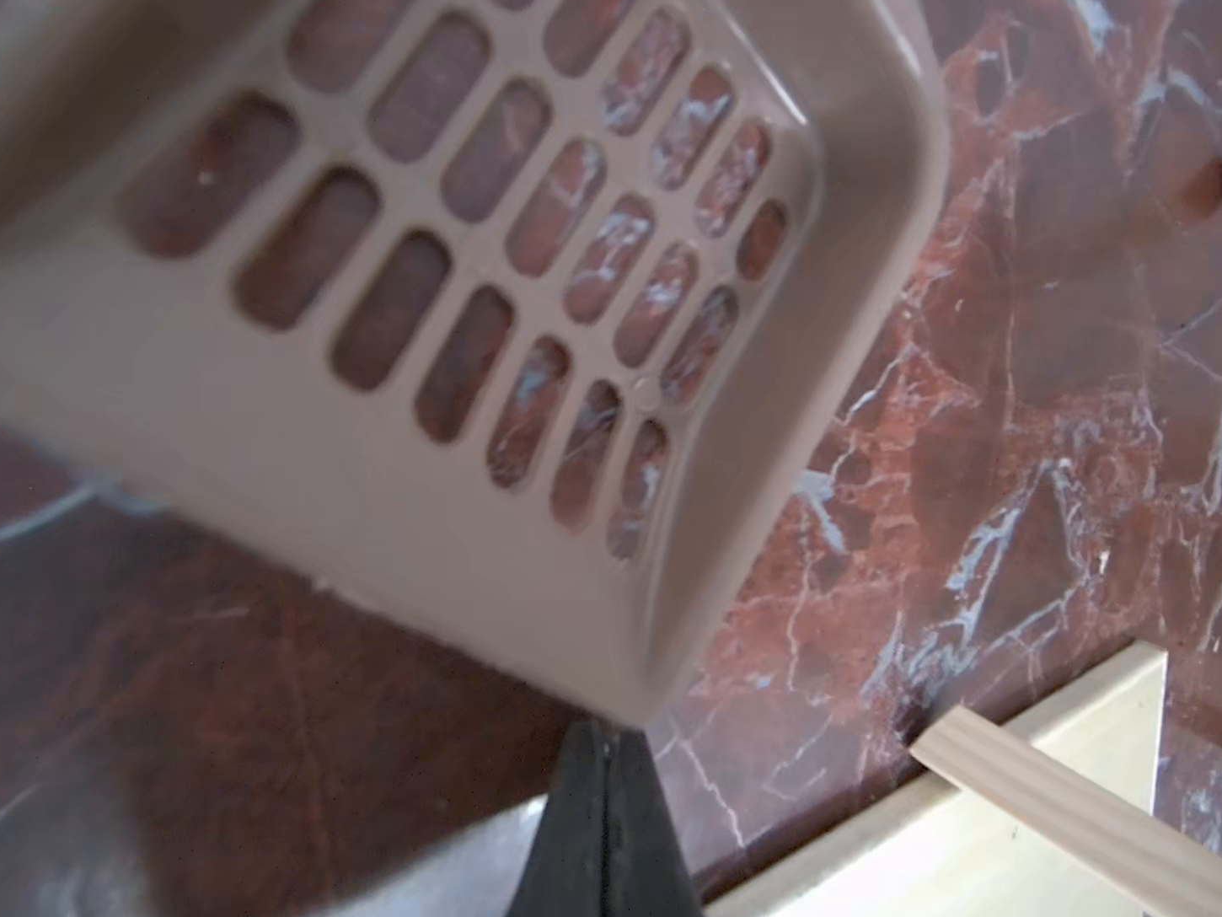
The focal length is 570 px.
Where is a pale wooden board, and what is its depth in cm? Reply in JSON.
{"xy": [1190, 889], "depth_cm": 10.5}
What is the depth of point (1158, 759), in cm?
20.3
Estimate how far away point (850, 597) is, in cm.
12.4
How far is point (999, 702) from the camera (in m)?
0.154
